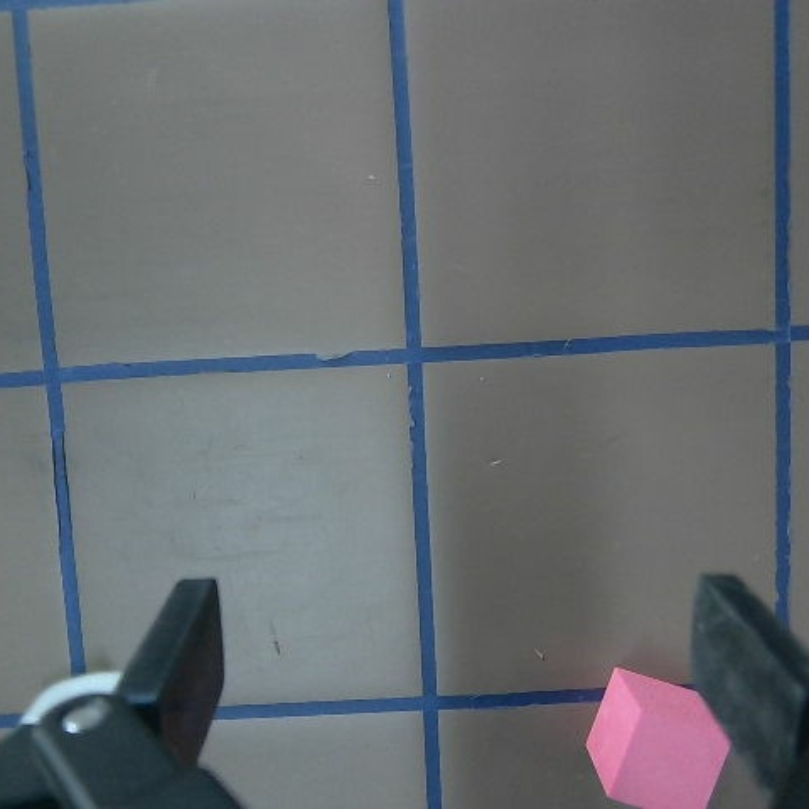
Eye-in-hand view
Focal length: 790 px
- you're the gripper. is the pink cube less than 200 millimetres from your fingertips?
- no
